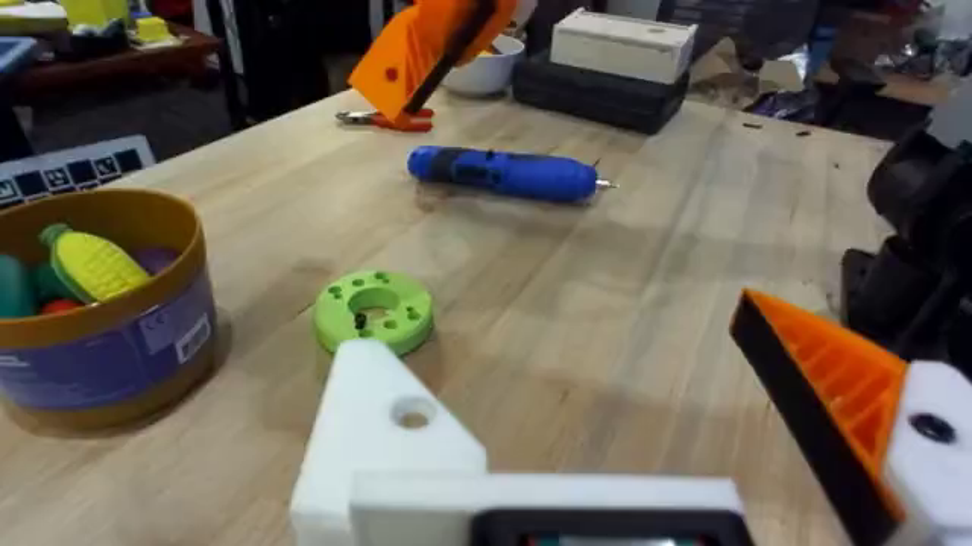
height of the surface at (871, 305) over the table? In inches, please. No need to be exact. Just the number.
1
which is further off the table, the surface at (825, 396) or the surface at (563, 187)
surface at (825, 396)
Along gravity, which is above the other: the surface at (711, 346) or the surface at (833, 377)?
surface at (833, 377)
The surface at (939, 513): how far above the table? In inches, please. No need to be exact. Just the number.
8
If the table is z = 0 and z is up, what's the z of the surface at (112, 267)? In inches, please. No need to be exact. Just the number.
3
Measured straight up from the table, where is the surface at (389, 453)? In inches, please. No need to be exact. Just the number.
7
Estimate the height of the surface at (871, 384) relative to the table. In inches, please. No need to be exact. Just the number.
8
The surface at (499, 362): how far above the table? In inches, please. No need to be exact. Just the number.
0
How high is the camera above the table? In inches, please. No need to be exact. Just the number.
11
